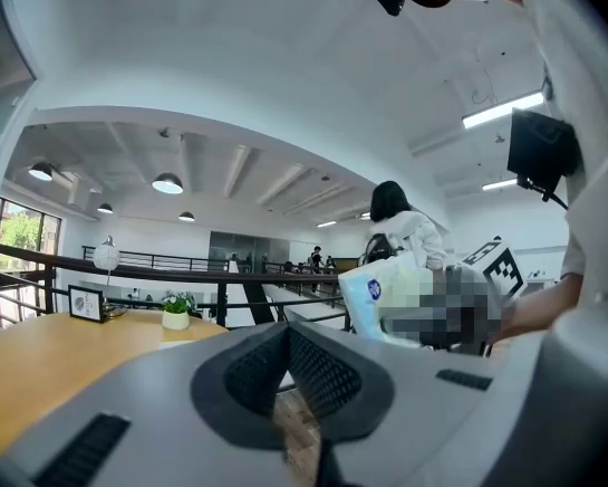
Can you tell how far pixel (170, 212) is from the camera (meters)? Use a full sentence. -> The estimated depth of pixel (170, 212) from the camera is 4.62 meters.
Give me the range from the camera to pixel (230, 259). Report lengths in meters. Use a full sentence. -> The estimated depth of pixel (230, 259) from the camera is 5.96 meters.
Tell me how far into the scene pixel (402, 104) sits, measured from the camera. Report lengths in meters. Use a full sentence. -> In camera coordinates, pixel (402, 104) has a depth of 1.98 meters.
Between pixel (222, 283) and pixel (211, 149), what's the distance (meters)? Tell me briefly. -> Straight-line distance, pixel (222, 283) to pixel (211, 149): 3.53 meters.
